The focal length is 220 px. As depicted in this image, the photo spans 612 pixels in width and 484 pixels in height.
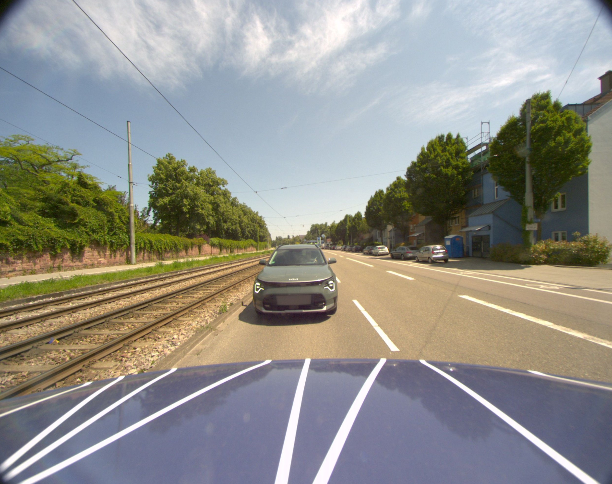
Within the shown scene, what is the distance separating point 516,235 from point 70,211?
106 ft

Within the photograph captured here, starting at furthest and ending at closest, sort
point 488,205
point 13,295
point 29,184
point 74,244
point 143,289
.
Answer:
point 29,184, point 488,205, point 74,244, point 143,289, point 13,295

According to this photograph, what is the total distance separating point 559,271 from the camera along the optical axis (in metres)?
12.1

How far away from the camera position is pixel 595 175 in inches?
559

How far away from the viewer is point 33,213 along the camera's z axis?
1324cm

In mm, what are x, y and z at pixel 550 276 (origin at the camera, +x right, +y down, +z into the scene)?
(12166, 1707, 10876)

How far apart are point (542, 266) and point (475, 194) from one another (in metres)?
13.2

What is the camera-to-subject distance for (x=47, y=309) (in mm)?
6518

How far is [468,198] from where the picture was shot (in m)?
25.0

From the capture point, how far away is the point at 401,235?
40933mm

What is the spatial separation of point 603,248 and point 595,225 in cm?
158

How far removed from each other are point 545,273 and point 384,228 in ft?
119

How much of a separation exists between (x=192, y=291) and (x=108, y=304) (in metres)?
2.49

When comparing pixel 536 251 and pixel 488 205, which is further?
pixel 488 205

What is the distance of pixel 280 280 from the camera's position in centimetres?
457

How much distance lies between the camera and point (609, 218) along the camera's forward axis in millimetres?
14135

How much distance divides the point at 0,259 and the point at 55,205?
437 cm

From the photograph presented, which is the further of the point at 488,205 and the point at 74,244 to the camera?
the point at 488,205

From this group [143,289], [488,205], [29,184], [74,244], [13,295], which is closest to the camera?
[13,295]

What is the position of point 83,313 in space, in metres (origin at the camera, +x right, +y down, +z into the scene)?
(-6.02, 1.93, 6.08)

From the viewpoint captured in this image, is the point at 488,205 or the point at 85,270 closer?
the point at 85,270

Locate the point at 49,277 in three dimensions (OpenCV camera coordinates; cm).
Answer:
(-1363, 188, 1197)

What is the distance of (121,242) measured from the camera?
17.6 meters
